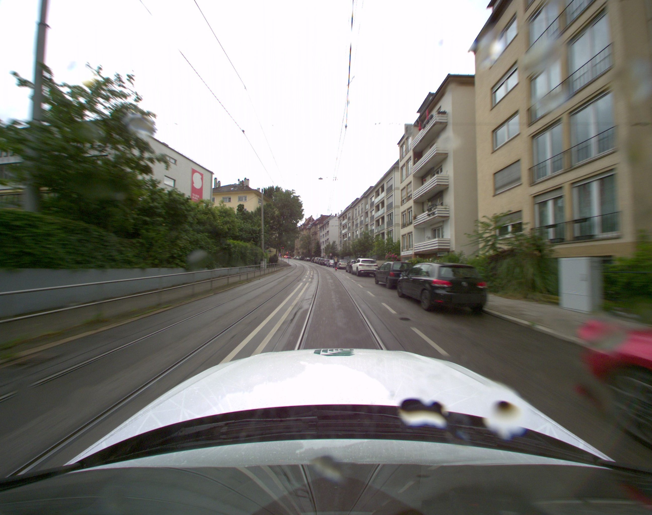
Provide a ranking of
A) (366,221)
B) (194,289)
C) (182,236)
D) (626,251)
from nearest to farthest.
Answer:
1. (626,251)
2. (194,289)
3. (182,236)
4. (366,221)

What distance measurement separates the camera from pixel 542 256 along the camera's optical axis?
8812 millimetres

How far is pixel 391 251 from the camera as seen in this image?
1420 inches

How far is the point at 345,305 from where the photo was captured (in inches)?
309

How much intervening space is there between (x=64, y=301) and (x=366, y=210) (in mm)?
50860

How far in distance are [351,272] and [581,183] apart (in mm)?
18233

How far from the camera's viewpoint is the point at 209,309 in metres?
7.47

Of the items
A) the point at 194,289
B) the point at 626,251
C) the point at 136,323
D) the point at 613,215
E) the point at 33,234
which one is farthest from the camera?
the point at 194,289

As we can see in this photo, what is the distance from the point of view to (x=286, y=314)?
6.70 metres

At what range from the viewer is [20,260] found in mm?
6222

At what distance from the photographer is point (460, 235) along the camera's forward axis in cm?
2005

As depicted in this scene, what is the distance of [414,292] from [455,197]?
15277 millimetres

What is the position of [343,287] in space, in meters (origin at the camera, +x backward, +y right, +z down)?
(-12.56, 0.68, 1.59)

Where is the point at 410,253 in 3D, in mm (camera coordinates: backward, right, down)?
(-26690, 8738, -297)

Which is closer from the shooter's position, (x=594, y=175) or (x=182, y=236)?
(x=594, y=175)

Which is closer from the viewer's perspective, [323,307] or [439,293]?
[439,293]

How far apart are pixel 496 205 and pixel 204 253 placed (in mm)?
18842

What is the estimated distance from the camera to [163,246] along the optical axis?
11.8 metres

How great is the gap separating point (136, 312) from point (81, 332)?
164 centimetres

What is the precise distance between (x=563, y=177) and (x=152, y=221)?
17662mm

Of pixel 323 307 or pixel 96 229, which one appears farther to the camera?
pixel 96 229

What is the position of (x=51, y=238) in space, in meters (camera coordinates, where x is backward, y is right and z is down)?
(-6.87, -7.86, -0.49)

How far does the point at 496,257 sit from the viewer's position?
34.6 ft
